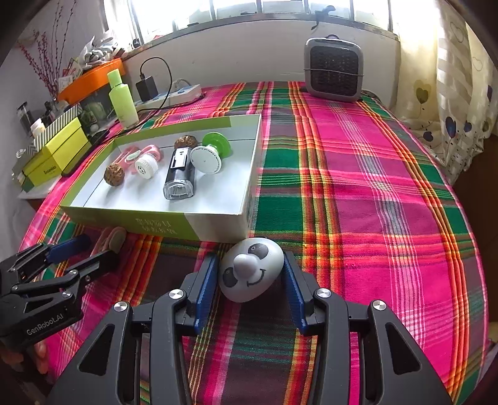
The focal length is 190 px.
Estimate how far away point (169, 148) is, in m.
0.246
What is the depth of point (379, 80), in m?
0.400
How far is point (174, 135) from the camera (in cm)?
23.6
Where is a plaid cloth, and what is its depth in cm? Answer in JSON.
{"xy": [351, 194], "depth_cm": 15.5}
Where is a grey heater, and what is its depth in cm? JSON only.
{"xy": [332, 61], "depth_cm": 25.0}
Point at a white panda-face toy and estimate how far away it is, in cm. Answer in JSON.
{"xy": [249, 267], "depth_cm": 10.2}
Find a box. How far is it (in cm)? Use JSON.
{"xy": [218, 214], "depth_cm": 11.5}
